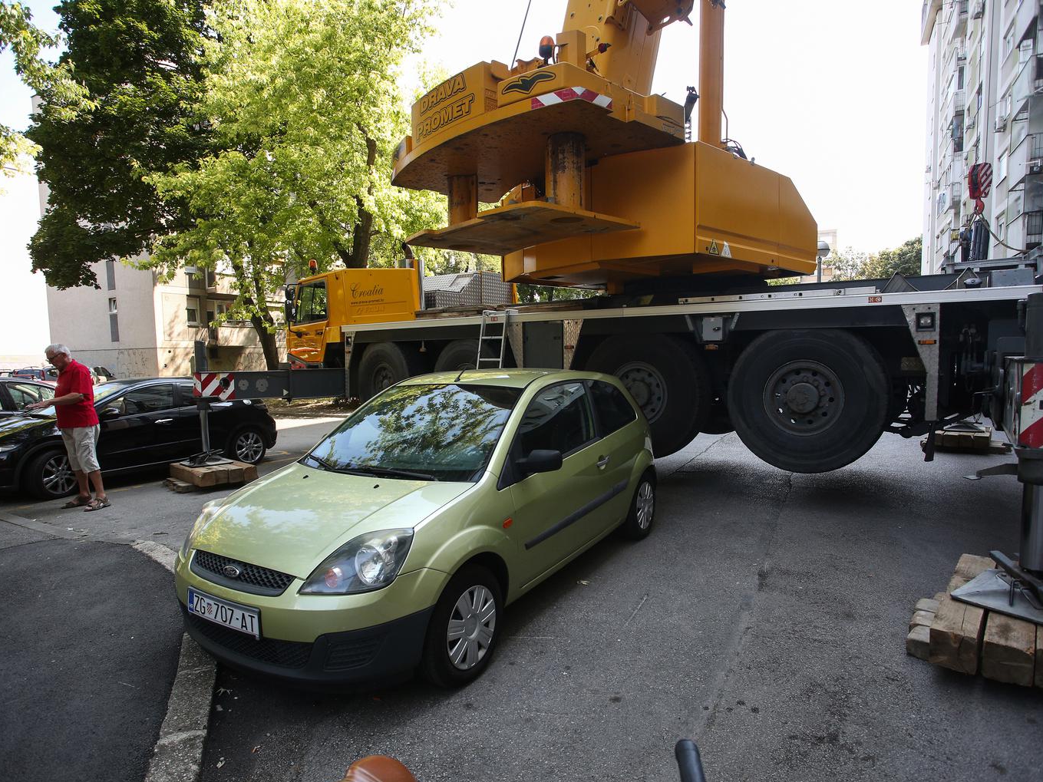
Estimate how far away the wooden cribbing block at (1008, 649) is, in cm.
297.7
